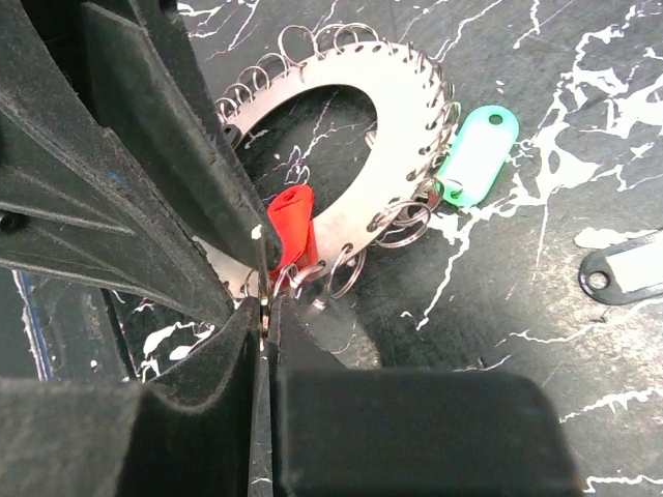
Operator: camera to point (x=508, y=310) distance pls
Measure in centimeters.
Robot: 18.9
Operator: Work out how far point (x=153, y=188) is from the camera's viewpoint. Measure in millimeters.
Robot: 112
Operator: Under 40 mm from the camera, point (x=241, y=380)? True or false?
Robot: false
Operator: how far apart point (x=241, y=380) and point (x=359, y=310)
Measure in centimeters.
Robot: 13.4
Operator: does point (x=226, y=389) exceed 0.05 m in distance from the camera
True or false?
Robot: true
